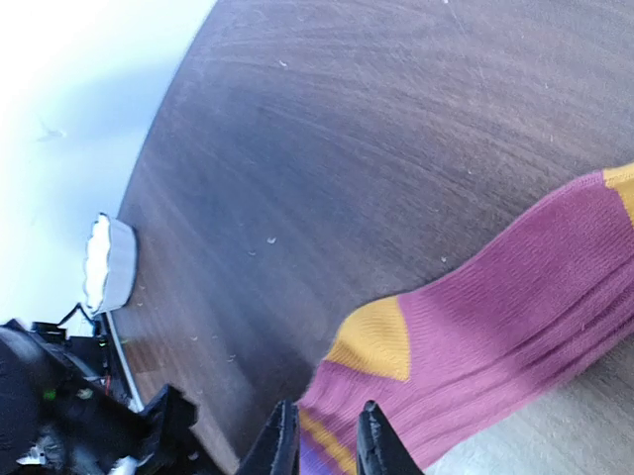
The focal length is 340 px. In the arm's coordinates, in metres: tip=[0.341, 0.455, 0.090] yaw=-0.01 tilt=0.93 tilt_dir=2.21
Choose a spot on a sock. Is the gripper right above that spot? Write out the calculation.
Sock: at (452, 353)
Spot straight below the gripper: (420, 380)
Offset right in the picture ≈ 0.017 m
Offset up in the picture ≈ 0.012 m
Picture right, in the arm's axes = (cos(yaw), sin(yaw)) = (cos(-0.01), sin(-0.01)) = (1.000, -0.010)
Picture up, in the arm's axes = (-sin(yaw), cos(yaw)) = (0.010, 1.000)
Move = offset right × picture right + offset up × picture up = 0.017 × (1.000, -0.010) + 0.012 × (0.010, 1.000) = (0.017, 0.012) m
New position = tip + move = (0.341, 0.455) + (0.017, 0.012) = (0.358, 0.467) m
Length of the move = √(0.017² + 0.012²) = 0.021 m
Lined up (within 0.02 m)? 0.021 ≥ 0.02, so no
